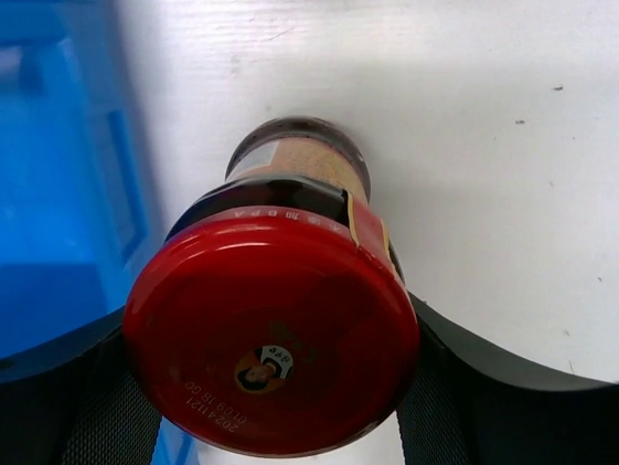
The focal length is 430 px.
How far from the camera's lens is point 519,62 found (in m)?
0.208

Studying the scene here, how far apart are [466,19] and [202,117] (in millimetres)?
137

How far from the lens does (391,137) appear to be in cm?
22.6

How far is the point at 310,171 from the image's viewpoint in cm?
13.8

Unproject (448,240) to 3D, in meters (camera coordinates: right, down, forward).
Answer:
(0.079, 0.004, 0.248)

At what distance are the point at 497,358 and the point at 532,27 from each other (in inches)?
7.15

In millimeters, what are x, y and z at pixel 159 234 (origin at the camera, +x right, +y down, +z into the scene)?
(-88, 1, 252)

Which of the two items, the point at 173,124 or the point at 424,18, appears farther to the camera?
the point at 173,124

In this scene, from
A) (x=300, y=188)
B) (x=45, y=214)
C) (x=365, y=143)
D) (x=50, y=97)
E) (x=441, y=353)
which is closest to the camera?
(x=441, y=353)

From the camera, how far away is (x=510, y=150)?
22.6 cm

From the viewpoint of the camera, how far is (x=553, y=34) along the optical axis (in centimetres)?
20.3

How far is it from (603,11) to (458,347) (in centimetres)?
19.4

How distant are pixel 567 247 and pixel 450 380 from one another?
205 millimetres

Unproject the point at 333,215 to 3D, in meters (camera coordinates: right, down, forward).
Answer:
(0.005, -0.004, 0.099)

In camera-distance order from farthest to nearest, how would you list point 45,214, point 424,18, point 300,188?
1. point 45,214
2. point 424,18
3. point 300,188

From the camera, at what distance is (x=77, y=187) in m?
0.186

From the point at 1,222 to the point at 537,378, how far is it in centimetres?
29.2

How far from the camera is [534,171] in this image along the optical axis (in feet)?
0.753

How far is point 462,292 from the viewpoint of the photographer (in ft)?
0.861

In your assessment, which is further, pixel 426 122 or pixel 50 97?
pixel 426 122

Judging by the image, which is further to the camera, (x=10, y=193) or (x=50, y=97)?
(x=10, y=193)

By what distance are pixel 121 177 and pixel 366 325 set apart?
159 mm

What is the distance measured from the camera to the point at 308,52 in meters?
0.211
